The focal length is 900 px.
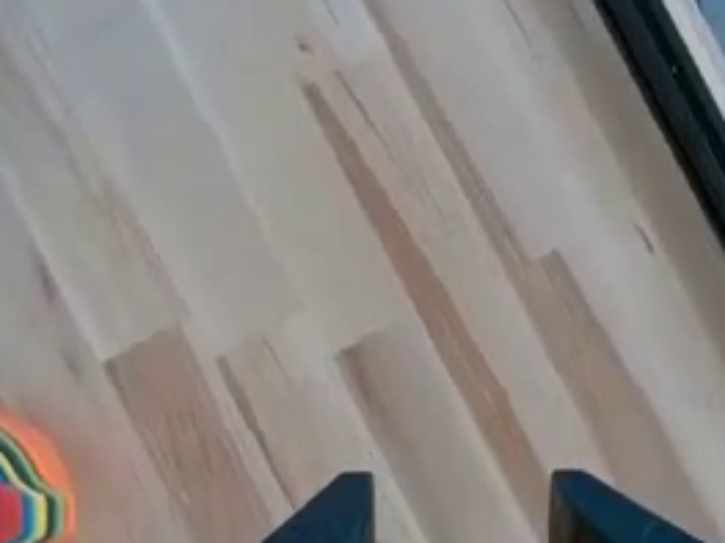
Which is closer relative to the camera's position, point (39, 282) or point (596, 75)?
point (39, 282)

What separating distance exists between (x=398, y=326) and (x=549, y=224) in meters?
0.09

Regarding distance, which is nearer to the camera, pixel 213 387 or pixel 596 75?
pixel 213 387

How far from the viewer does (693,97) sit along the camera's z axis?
41.2cm

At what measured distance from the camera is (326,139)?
41.2 cm

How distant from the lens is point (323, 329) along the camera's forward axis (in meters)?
0.40

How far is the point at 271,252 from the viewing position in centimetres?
40.4

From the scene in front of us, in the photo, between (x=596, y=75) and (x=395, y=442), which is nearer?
(x=395, y=442)

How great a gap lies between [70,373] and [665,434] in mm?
271

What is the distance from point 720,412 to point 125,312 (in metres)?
0.28

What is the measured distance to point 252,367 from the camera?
0.40m

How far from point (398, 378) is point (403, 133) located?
11.2cm

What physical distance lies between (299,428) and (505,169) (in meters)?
0.15

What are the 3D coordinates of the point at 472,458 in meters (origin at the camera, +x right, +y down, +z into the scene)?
(0.050, 0.085, 0.398)

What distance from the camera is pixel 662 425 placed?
0.41 metres

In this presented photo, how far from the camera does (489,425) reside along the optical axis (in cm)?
40.0

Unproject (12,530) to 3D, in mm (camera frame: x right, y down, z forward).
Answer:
(-126, 94, 316)

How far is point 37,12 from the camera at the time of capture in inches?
16.14

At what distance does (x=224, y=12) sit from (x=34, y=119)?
0.318 ft

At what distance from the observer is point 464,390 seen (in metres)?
0.40

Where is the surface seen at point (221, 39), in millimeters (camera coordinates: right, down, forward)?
(-63, -103, 414)
